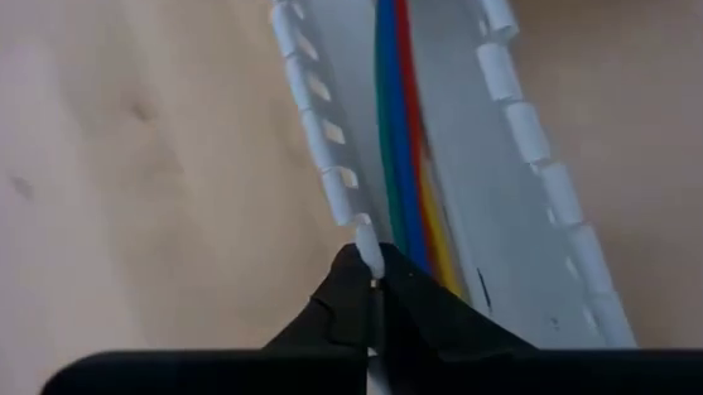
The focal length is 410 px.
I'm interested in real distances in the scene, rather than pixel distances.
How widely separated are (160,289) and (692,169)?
0.175 metres

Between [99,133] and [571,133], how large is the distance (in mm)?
171

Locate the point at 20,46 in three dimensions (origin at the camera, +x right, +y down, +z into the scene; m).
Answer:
(-0.144, -0.066, 0.171)

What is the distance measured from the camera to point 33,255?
170 millimetres

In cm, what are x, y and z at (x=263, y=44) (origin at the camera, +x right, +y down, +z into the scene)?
(-3.1, -5.4, 14.3)

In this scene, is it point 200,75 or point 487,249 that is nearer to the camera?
point 487,249

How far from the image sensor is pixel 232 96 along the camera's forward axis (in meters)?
0.146

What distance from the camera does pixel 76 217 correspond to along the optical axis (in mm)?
164

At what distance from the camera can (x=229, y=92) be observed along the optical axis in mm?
146

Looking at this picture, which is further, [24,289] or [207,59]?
[24,289]

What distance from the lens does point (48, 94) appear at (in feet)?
0.550

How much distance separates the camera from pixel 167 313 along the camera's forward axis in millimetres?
153

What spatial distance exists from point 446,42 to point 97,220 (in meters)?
0.147

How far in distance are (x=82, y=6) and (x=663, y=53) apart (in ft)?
0.675

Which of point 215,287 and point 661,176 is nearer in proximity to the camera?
point 661,176

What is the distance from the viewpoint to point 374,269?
91mm

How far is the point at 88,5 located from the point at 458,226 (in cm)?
16.9

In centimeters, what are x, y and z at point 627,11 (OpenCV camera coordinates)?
(7.7, -5.2, 11.4)

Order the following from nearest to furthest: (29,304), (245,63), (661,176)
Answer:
(661,176) < (245,63) < (29,304)

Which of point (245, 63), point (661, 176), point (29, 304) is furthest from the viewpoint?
point (29, 304)

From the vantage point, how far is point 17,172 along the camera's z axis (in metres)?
0.172

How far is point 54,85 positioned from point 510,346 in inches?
7.68

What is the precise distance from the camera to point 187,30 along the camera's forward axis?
0.151 meters
